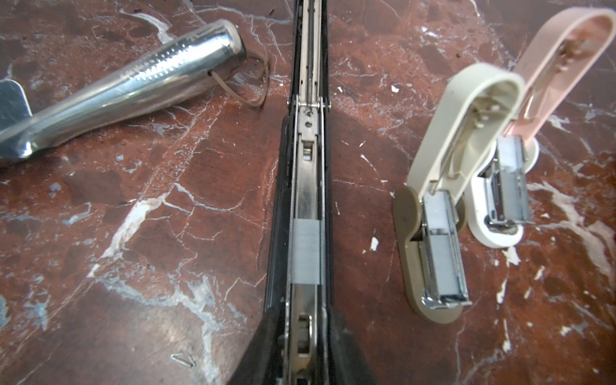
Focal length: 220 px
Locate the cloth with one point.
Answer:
No cloth in this image
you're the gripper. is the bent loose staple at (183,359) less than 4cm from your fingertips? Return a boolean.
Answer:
False
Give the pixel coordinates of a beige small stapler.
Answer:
(433,207)
